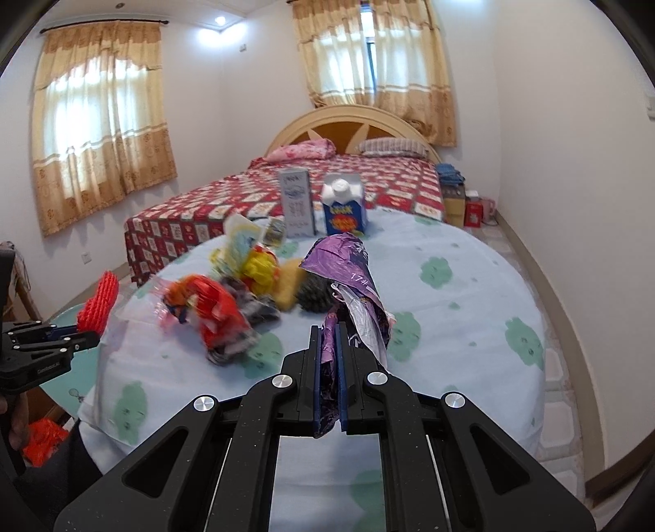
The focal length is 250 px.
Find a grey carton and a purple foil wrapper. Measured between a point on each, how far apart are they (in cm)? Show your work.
Grey carton: pixel (296, 208), depth ≈ 45.9 cm
Purple foil wrapper: pixel (348, 274), depth ≈ 15.6 cm
Offset across the image ≈ 13.2 cm
Depth offset = 45.9 - 15.6 = 30.3 cm
Straight-line distance = √(offset across the image² + depth offset²) = √(13.2² + 30.3²) = 33.1 cm
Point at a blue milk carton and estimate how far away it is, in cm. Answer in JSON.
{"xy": [342, 210], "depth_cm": 44.2}
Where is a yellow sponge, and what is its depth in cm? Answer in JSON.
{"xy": [288, 282], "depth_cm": 30.1}
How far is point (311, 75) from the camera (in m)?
2.118
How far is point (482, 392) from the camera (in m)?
0.147
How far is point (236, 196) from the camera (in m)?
0.940
